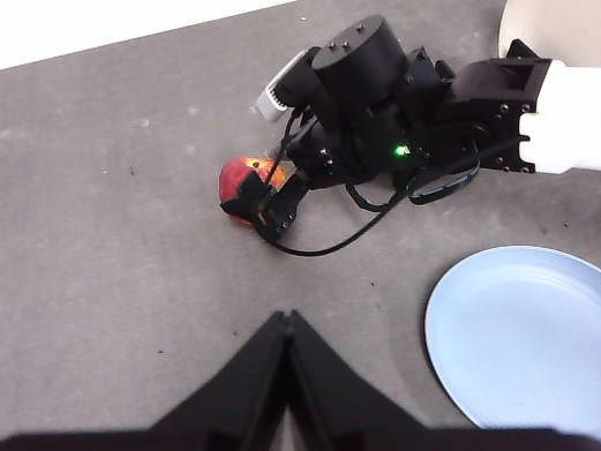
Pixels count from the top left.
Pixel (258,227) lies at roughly 48.8 centimetres from the camera.
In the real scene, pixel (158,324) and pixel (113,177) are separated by 21.7 centimetres, point to point.
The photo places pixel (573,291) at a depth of 50.5 centimetres.
